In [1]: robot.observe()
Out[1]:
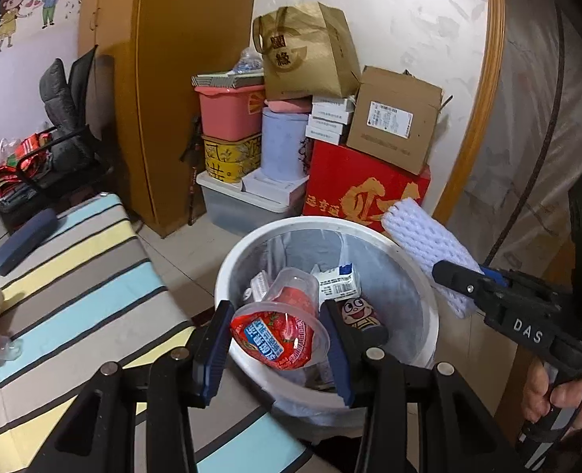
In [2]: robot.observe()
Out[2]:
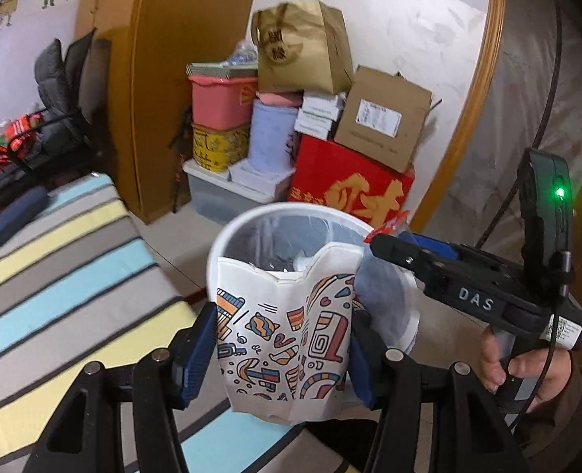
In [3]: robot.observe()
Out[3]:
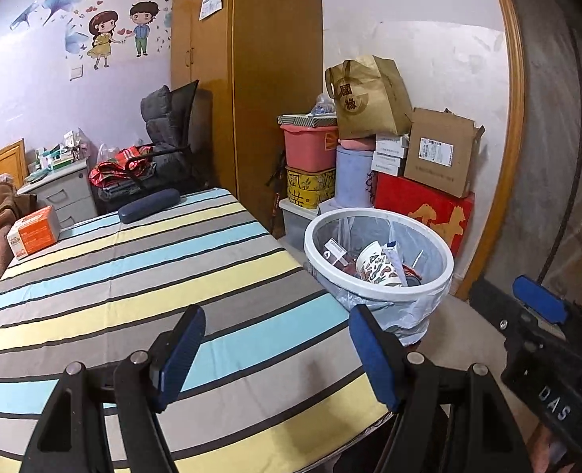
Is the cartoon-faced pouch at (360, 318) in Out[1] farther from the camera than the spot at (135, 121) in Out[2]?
No.
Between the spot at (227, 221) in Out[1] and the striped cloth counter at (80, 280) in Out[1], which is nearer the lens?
The striped cloth counter at (80, 280) in Out[1].
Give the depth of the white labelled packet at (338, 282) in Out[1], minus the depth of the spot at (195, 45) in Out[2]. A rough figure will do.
-13 inches.
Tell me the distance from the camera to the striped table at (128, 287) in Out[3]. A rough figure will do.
Approximately 10 inches.
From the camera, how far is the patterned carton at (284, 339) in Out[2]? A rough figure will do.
Approximately 4 inches.
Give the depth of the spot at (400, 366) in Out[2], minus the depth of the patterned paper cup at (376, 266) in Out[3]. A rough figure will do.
-9 inches.
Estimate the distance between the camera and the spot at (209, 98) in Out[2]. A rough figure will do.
Approximately 28 inches.
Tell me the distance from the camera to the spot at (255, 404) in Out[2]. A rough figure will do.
Approximately 4 inches.
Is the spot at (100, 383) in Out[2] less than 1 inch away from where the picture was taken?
No.
